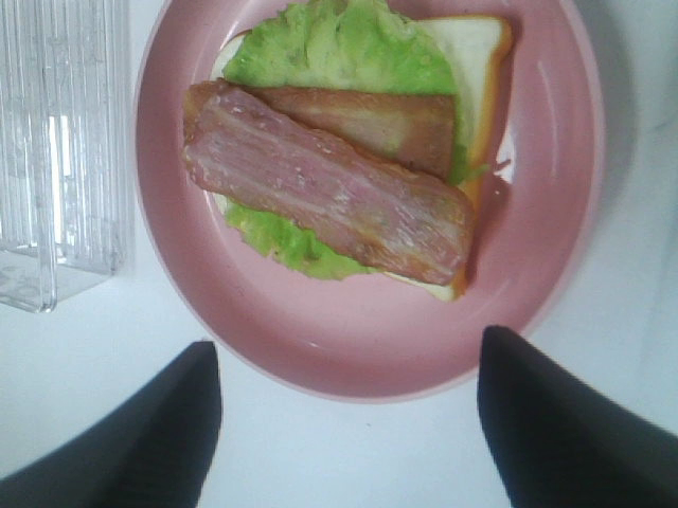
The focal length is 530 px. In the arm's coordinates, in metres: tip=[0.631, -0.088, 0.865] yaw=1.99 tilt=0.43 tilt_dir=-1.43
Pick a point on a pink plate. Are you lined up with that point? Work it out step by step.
Pink plate: at (366, 338)
Going straight down, the gripper lands at: (447, 282)
Offset right in the image ~ -0.040 m
Offset up in the image ~ -0.041 m
Image right, in the arm's axes = (cos(yaw), sin(yaw)) = (cos(1.99), sin(1.99)) = (-0.407, 0.913)
Image up, in the arm's axes = (-sin(yaw), cos(yaw)) = (-0.913, -0.407)
Move = offset right * image right + offset up * image up = -0.040 * (-0.407, 0.913) + (-0.041) * (-0.913, -0.407) = (0.054, -0.020) m
Goal = tip + move = (0.631, -0.088) + (0.054, -0.020) = (0.685, -0.108) m
Distance to move = sqrt(0.054**2 + (-0.020)**2) = 0.058 m
Lined up (within 0.02 m)? 0.058 >= 0.02, so no
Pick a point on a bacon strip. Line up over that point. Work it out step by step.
Bacon strip: at (392, 217)
Going straight down, the gripper lands at: (447, 282)
Offset right in the image ~ -0.021 m
Offset up in the image ~ 0.025 m
Image right, in the arm's axes = (cos(yaw), sin(yaw)) = (cos(1.99), sin(1.99)) = (-0.407, 0.913)
Image up, in the arm's axes = (-sin(yaw), cos(yaw)) = (-0.913, -0.407)
Move = offset right * image right + offset up * image up = -0.021 * (-0.407, 0.913) + 0.025 * (-0.913, -0.407) = (-0.014, -0.029) m
Goal = tip + move = (0.631, -0.088) + (-0.014, -0.029) = (0.617, -0.117) m
Distance to move = sqrt((-0.014)**2 + (-0.029)**2) = 0.032 m
Lined up to begin with (within 0.02 m)? 0.032 >= 0.02, so no
